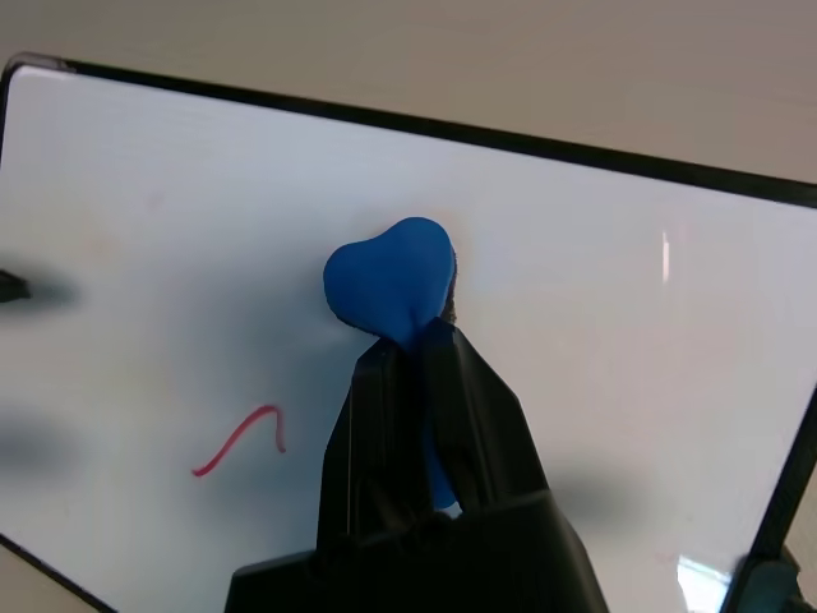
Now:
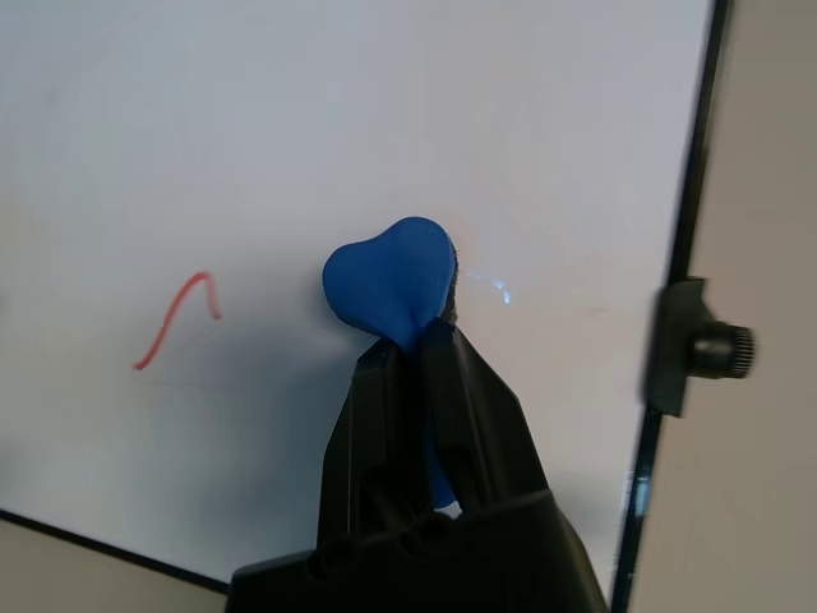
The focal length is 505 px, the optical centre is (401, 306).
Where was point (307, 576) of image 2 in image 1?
on the gripper
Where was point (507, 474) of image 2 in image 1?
on the gripper
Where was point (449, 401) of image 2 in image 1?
on the gripper
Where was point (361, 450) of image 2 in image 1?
on the gripper
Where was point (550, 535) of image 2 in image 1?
on the gripper
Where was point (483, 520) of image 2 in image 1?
on the gripper
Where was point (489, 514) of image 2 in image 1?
on the gripper
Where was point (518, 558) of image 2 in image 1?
on the gripper
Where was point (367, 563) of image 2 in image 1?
on the gripper
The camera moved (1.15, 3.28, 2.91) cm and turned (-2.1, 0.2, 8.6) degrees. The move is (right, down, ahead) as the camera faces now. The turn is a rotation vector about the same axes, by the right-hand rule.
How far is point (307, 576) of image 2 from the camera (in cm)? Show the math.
In image 1: it moves with the camera, so can't triangulate
Depth by eye: about 6.9 cm
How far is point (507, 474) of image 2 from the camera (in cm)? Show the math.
In image 1: it moves with the camera, so can't triangulate
Depth by eye: about 8.0 cm
